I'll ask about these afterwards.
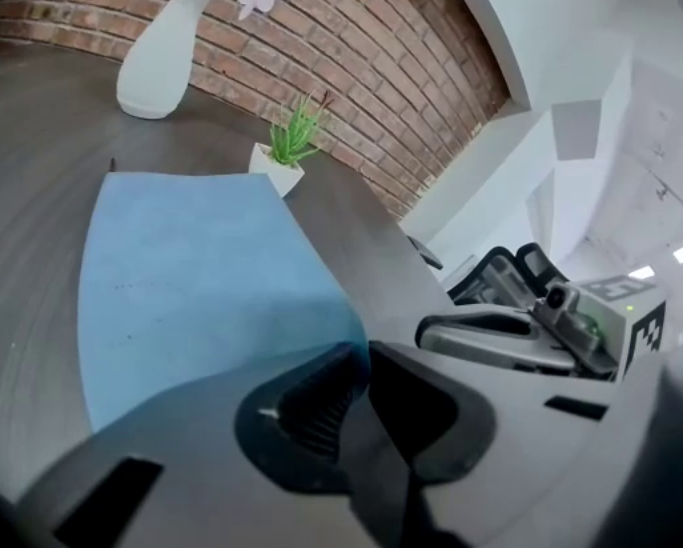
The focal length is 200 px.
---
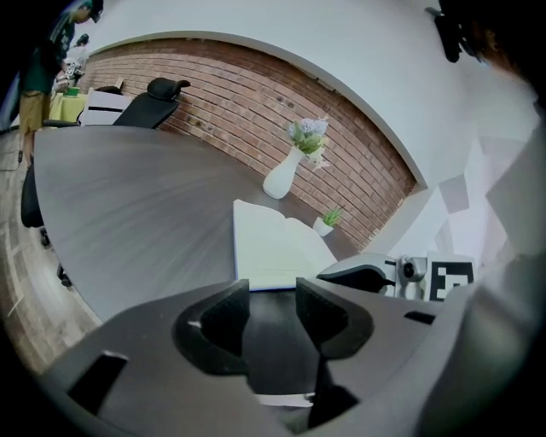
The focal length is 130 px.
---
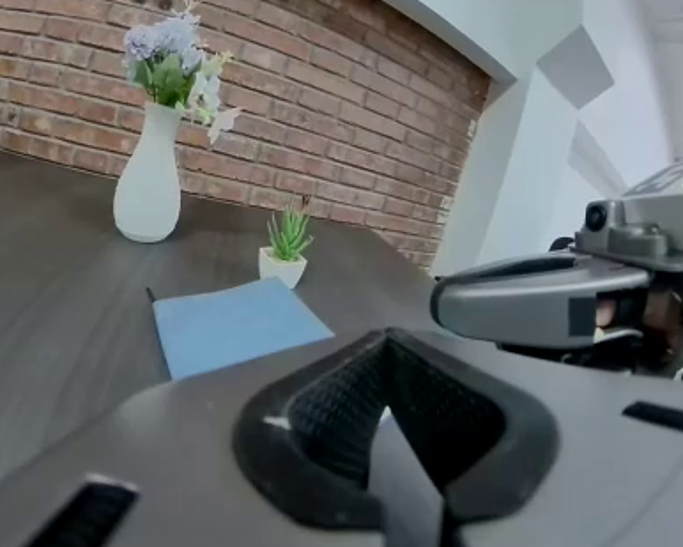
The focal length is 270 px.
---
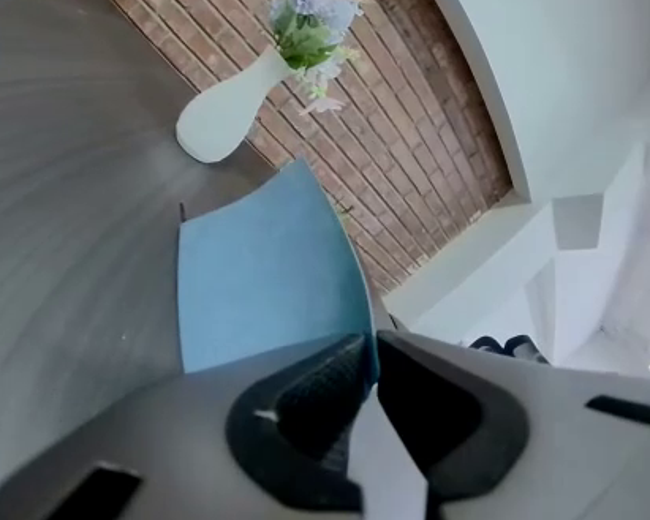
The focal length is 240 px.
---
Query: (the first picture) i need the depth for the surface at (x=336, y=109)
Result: 46.8 centimetres.
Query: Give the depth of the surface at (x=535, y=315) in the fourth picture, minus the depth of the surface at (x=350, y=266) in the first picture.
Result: 142.9 centimetres.
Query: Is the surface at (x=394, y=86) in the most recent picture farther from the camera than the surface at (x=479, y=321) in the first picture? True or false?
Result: True.
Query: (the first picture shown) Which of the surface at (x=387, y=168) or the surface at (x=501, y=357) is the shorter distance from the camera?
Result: The surface at (x=501, y=357).
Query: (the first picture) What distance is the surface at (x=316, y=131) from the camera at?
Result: 50.5 centimetres.
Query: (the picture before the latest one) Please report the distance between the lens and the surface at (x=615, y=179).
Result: 131.8 centimetres.
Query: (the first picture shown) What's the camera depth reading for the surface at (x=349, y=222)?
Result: 32.8 centimetres.
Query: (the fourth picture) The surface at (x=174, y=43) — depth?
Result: 42.1 centimetres.
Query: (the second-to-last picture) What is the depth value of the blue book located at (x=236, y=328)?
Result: 28.4 centimetres.
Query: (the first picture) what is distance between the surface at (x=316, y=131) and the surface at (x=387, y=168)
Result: 30.4 centimetres.
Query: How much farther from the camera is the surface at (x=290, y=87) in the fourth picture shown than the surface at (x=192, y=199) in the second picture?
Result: 32.8 centimetres.
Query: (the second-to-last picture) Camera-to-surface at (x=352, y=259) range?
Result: 57.6 centimetres.
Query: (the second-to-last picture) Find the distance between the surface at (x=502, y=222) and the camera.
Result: 81.1 centimetres.
